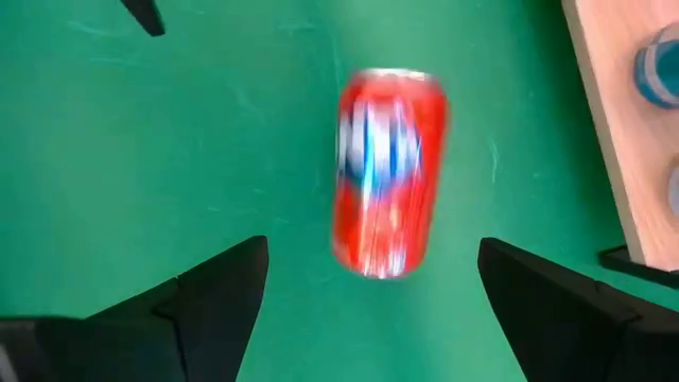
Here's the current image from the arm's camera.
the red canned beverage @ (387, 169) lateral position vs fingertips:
0.4 inches right
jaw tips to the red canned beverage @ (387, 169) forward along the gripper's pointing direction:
2.4 inches
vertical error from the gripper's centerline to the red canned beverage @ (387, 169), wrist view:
0.3 inches up
